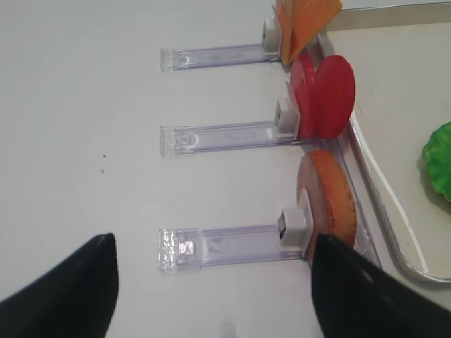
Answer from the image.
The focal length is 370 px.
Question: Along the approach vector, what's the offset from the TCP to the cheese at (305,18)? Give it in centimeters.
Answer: 34.8 cm

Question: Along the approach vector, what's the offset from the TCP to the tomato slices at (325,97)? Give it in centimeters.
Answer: 23.7 cm

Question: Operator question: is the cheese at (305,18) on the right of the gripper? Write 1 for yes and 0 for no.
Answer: 1

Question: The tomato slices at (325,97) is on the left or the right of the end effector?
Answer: Right

